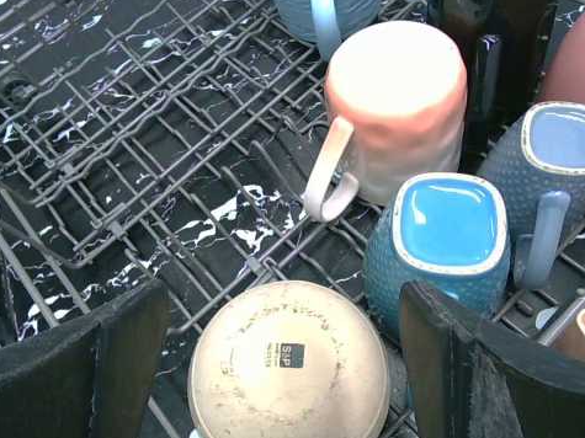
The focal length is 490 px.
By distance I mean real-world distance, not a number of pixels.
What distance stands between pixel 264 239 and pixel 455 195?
17.0 cm

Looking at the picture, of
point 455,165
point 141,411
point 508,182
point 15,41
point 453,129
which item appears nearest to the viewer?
point 141,411

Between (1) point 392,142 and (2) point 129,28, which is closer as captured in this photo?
(1) point 392,142

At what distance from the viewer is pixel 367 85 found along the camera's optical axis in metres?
0.273

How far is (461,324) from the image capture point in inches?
3.97

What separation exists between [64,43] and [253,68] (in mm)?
226

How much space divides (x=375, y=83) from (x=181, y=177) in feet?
0.599

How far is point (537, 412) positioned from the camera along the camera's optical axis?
0.063 m

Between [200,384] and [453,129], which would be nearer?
[200,384]

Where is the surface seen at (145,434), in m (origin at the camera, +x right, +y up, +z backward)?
(-0.095, -0.140, -0.311)

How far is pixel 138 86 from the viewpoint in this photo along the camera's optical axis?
463 mm

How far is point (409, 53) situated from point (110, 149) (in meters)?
0.266

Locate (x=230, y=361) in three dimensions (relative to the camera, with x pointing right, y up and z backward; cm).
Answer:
(-2.7, -6.2, -21.1)

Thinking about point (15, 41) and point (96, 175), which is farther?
point (15, 41)

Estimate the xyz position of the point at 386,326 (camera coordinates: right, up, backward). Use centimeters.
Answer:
(5.6, -6.4, -28.5)

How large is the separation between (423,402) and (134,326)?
0.074 m

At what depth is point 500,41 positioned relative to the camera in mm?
282

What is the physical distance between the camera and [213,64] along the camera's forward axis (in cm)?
44.0

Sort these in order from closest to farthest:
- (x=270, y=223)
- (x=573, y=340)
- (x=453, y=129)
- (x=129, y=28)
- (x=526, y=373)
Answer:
(x=526, y=373) < (x=573, y=340) < (x=453, y=129) < (x=270, y=223) < (x=129, y=28)

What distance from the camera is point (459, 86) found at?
0.879 feet

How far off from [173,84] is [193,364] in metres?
0.306

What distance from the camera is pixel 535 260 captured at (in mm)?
249

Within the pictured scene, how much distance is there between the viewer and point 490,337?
92mm
